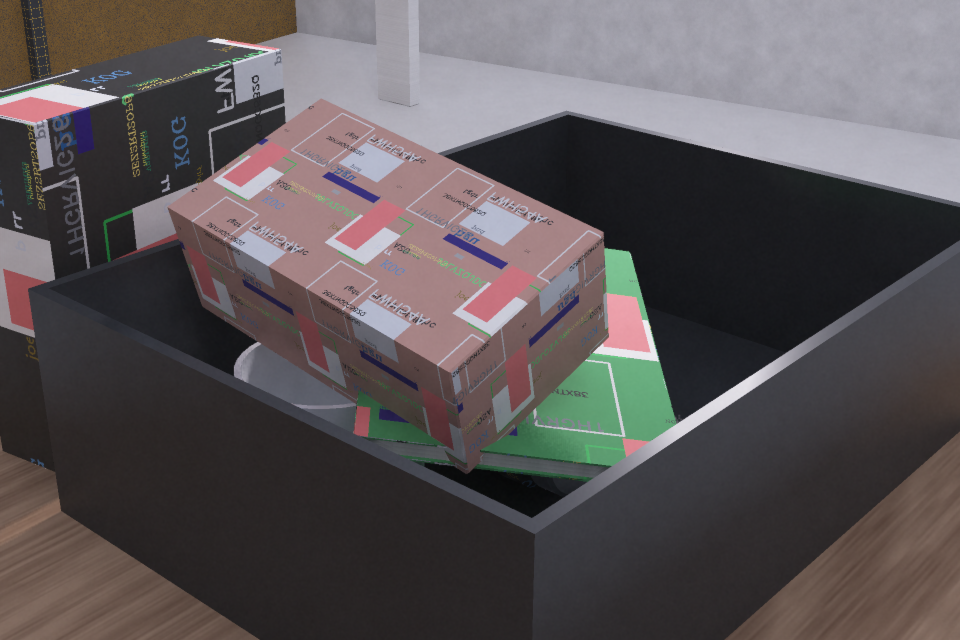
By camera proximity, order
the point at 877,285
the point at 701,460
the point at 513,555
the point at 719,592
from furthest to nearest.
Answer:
1. the point at 877,285
2. the point at 719,592
3. the point at 701,460
4. the point at 513,555

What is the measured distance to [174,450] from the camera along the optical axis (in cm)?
57.0

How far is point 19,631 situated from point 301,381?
17.7 cm

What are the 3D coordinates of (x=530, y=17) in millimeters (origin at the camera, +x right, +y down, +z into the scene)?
(149, -894, 3949)

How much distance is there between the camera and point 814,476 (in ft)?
1.961

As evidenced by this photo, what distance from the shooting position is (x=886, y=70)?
342.4 cm

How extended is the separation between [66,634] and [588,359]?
0.864 ft

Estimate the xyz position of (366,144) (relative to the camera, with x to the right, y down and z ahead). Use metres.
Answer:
(-0.052, -0.081, 0.616)

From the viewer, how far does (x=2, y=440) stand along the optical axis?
0.710 m

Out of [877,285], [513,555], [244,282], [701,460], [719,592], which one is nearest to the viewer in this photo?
[513,555]

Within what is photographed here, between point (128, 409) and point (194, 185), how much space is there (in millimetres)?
163

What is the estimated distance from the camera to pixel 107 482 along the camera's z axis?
620mm

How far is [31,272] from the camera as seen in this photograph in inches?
25.38

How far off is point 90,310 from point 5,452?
16.6 centimetres

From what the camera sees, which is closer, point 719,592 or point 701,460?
point 701,460

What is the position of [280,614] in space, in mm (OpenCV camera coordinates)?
(-83, 122, 554)

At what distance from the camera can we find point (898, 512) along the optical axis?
0.664 m

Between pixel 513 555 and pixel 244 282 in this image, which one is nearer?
pixel 513 555

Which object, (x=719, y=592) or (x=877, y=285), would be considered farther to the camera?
(x=877, y=285)

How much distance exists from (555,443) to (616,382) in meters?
0.065

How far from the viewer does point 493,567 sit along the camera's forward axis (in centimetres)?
45.2

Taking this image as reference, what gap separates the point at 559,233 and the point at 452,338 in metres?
0.072

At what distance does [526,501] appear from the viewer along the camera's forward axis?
0.666 meters
